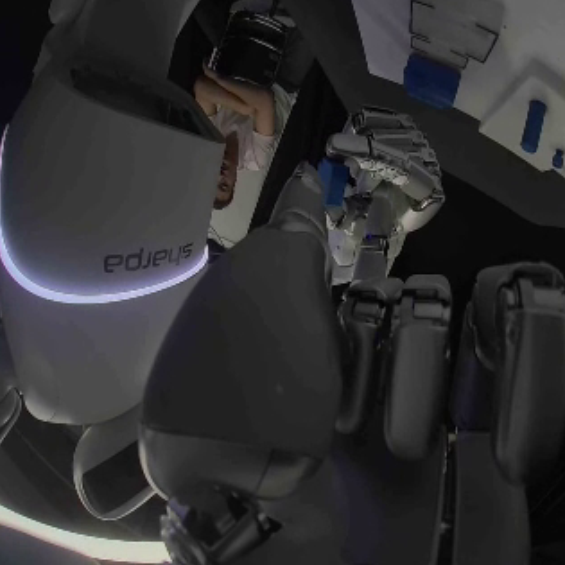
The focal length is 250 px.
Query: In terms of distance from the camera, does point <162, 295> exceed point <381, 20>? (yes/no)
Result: yes
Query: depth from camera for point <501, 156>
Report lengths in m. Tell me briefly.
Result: Seen from the camera, point <501, 156> lies at a depth of 0.258 metres.
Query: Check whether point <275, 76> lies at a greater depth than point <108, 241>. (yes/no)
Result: yes
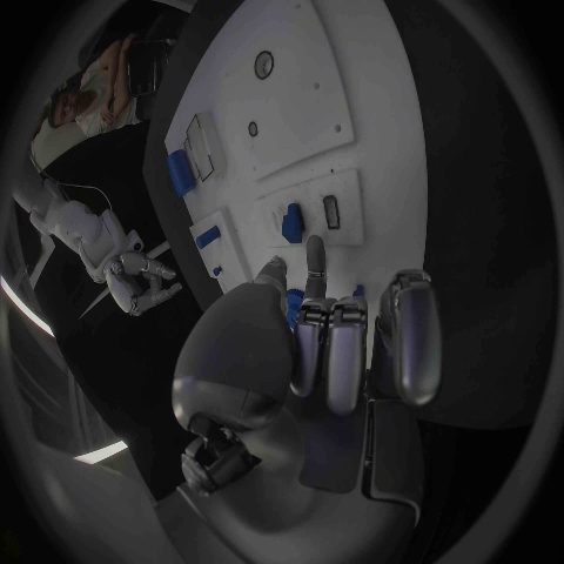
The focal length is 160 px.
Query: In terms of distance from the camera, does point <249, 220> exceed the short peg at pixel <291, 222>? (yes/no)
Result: yes
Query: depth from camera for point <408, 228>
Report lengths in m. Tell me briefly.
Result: Seen from the camera, point <408, 228> lies at a depth of 0.100 metres.
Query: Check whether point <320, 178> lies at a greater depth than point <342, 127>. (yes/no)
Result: yes
